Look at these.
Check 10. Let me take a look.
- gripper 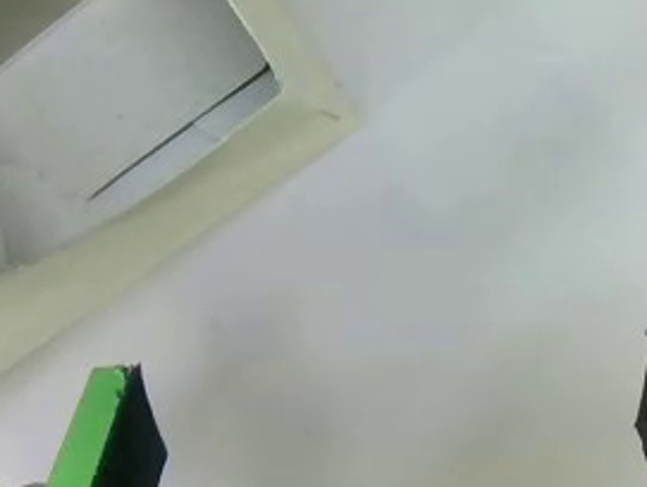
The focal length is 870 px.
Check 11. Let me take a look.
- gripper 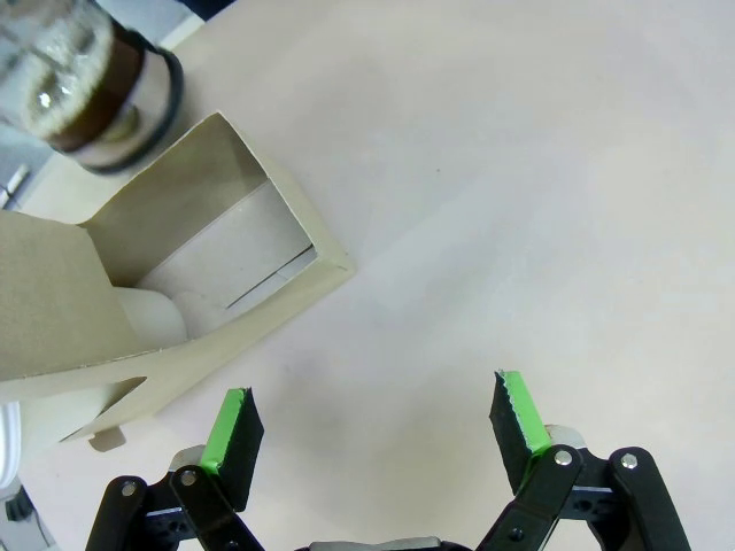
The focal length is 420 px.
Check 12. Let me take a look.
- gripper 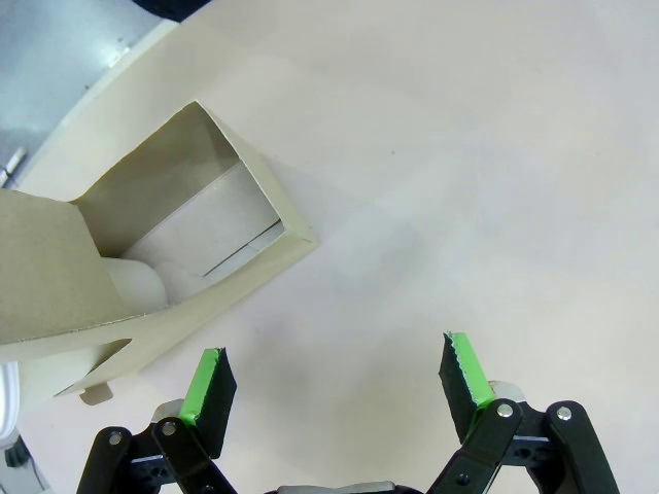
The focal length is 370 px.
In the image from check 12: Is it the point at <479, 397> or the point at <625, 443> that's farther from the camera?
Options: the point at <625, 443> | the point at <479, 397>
the point at <625, 443>
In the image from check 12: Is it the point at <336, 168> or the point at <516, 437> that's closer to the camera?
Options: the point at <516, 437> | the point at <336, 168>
the point at <516, 437>
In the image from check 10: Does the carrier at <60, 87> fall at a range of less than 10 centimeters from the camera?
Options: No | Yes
No
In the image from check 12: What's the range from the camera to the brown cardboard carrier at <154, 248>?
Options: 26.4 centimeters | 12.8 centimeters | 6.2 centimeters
26.4 centimeters
